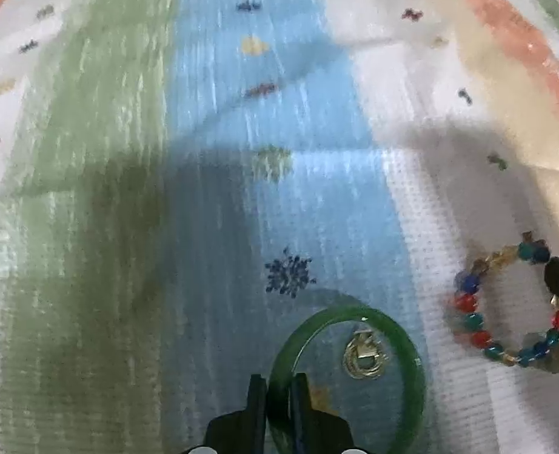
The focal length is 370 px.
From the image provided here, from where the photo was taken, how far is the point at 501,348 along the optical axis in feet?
0.504

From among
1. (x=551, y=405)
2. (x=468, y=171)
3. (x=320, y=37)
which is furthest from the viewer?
(x=320, y=37)

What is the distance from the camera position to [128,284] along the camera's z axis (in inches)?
6.22

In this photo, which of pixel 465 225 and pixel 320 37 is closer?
pixel 465 225

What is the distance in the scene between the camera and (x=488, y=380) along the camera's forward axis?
0.146 meters

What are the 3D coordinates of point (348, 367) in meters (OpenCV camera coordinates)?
(0.030, 0.059, 0.149)

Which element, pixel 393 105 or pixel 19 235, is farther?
pixel 393 105

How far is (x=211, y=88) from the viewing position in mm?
218

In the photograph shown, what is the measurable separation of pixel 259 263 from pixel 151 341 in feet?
0.195

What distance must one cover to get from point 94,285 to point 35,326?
3.6cm

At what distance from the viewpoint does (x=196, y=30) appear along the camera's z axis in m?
0.248

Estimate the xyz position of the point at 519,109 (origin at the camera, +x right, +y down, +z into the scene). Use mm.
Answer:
(186, -102, 241)

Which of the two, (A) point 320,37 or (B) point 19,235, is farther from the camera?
(A) point 320,37

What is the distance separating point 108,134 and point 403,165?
167mm

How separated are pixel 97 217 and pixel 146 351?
74 millimetres

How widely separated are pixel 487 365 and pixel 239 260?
0.425ft

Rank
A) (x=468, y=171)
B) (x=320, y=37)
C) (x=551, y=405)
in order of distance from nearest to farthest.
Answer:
(x=551, y=405), (x=468, y=171), (x=320, y=37)

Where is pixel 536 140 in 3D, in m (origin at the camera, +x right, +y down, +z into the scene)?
(0.189, -0.074, 0.226)

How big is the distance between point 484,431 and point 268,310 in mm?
118

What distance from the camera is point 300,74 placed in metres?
0.226

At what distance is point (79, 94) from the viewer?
212 millimetres

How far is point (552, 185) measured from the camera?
0.679 ft

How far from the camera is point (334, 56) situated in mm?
237
